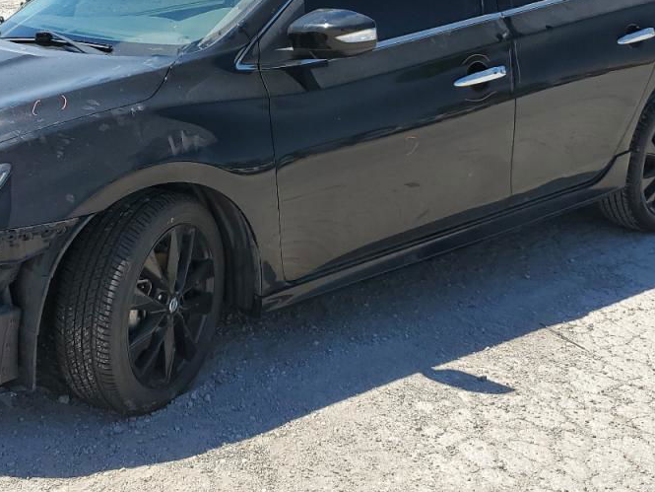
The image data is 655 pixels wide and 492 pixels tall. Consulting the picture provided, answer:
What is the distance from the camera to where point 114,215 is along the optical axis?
315cm

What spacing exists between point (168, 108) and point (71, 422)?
44.1 inches

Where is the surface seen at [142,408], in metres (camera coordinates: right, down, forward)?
(-0.63, 0.55, 3.35)

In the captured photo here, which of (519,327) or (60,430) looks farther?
(519,327)

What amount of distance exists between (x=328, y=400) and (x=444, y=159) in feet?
3.61

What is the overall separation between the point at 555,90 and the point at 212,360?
6.33 ft

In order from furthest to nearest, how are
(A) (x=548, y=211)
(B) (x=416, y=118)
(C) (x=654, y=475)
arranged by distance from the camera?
(A) (x=548, y=211) → (B) (x=416, y=118) → (C) (x=654, y=475)

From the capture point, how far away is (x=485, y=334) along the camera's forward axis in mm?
4174

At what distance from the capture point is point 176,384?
11.3ft

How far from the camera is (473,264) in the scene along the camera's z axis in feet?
16.1

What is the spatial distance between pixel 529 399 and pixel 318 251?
3.02ft

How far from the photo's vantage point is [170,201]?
10.6 ft

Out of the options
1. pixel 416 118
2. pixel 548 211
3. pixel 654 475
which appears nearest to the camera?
pixel 654 475

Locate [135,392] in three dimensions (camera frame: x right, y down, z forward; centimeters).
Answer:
(-64, 49, 329)

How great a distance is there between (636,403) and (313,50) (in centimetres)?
172

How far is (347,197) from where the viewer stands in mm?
3733

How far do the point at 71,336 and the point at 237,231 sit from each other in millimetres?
708

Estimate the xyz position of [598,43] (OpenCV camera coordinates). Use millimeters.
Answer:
(1242, -934, 4633)

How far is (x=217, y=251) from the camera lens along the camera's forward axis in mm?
3481

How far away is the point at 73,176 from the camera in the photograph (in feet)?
9.77

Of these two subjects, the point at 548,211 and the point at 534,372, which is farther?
the point at 548,211

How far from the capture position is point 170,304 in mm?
3339

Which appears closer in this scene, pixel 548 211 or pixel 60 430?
pixel 60 430
